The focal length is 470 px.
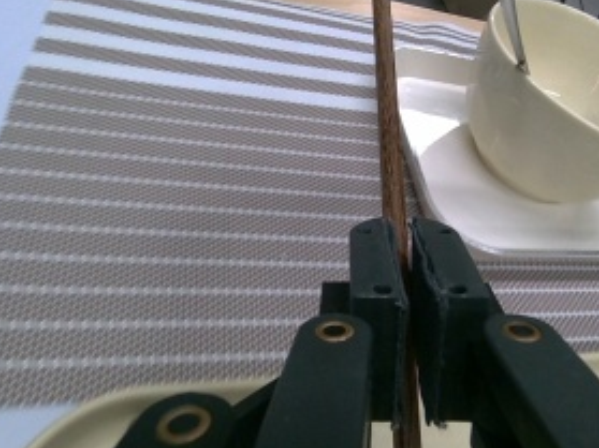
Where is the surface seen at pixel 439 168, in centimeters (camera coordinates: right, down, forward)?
(7.4, -3.0, 24.0)

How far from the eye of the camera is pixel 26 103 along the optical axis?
8.36 inches

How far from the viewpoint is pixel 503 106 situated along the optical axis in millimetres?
205

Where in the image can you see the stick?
[387, 103]

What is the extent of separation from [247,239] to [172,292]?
37 mm

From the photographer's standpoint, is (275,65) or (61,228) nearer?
(61,228)

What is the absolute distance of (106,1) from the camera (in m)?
0.269

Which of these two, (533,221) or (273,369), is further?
(533,221)

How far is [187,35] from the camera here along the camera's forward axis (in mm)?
266

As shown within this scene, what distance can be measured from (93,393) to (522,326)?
0.131 metres

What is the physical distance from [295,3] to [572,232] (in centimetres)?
23.7

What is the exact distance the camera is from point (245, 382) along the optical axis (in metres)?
0.141

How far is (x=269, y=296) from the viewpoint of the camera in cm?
17.9

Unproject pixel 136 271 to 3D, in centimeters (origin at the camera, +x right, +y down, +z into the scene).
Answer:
(-5.8, 1.7, 17.5)

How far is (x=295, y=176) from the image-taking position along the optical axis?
0.220m

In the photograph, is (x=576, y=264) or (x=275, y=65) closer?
(x=576, y=264)

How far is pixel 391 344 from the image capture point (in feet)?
0.246

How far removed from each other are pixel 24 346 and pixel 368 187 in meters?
0.149
